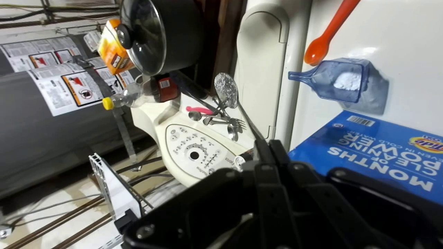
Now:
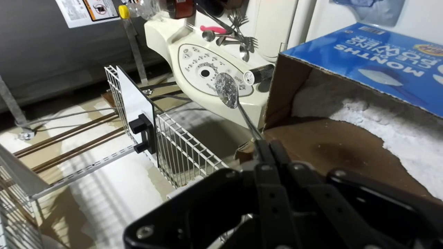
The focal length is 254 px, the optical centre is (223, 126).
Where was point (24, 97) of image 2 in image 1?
[2, 190]
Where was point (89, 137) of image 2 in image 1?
[72, 229]
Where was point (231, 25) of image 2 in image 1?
[216, 106]
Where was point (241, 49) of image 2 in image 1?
[229, 130]
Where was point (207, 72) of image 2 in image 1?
[197, 154]
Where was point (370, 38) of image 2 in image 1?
[362, 134]
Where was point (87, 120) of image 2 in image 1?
[71, 207]
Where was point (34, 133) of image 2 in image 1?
[12, 229]
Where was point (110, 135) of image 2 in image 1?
[97, 223]
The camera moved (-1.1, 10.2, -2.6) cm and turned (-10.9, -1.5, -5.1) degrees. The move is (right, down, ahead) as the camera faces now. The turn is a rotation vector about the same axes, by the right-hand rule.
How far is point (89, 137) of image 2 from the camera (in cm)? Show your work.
In image 1: (72, 229)
Lens distortion: small
Without the rotation = (72, 229) rotated by (10.9, 1.5, 5.1) degrees = (82, 163)
Parallax in y = 163 - 137 = 26 px
Pixels from centre = 163 - 126 = 37 px
Depth = (focal length × move down - pixels from centre × move ahead) / parallax = (254 × 10.2 - 37 × (-2.6)) / 26 = (2590.8 - (-96.2)) / 26 = 2687 / 26 = 103.3 cm
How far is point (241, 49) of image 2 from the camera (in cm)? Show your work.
In image 1: (229, 130)
Lens distortion: small
Without the rotation = (229, 130) rotated by (10.9, 1.5, 5.1) degrees = (238, 82)
Parallax in y = 82 - 49 = 33 px
Pixels from centre = 82 - 126 = -44 px
Depth = (focal length × move down - pixels from centre × move ahead) / parallax = (254 × 10.2 - (-44) × (-2.6)) / 33 = (2590.8 - 114.4) / 33 = 2476.4 / 33 = 75.0 cm
